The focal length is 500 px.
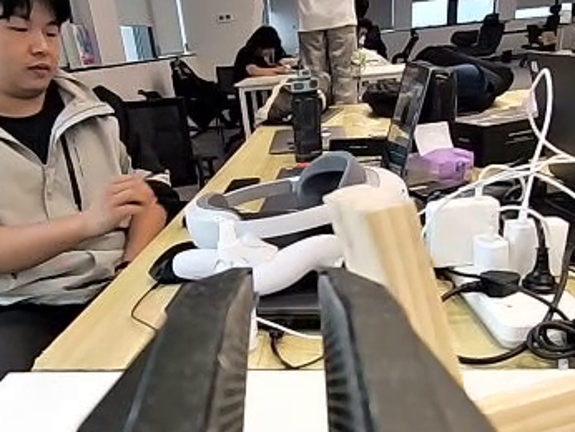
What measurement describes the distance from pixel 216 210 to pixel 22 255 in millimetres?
407

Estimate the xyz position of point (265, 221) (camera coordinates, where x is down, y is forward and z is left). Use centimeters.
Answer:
(0.8, 62.4, 2.8)

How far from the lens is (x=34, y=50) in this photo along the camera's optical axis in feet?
2.94

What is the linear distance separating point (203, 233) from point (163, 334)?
58.5 centimetres

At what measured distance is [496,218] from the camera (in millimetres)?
553

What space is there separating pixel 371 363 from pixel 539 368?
0.46 metres

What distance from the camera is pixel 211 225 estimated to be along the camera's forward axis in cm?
63.7

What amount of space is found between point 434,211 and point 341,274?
1.699ft

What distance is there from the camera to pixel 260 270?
0.57 metres

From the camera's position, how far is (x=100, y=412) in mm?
61

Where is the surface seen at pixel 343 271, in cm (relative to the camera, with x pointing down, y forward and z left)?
(1.0, 8.8, -1.0)

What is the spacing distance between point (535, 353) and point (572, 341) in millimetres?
39

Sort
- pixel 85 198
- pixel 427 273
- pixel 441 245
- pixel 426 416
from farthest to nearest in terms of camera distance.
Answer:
pixel 85 198 > pixel 441 245 > pixel 427 273 > pixel 426 416

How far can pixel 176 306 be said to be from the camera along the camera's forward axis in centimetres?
7.6

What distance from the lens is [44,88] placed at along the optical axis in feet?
3.08

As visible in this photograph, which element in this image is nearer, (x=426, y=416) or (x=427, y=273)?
(x=426, y=416)

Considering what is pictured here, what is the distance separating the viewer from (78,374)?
519 mm

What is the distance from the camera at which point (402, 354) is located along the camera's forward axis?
0.07 metres

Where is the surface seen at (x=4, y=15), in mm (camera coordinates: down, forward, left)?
(-329, 879, 471)

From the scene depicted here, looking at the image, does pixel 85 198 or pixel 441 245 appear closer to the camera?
pixel 441 245

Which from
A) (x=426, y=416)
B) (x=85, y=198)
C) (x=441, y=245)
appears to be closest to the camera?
(x=426, y=416)

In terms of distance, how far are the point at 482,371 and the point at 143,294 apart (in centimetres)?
47.2

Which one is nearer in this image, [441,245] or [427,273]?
[427,273]
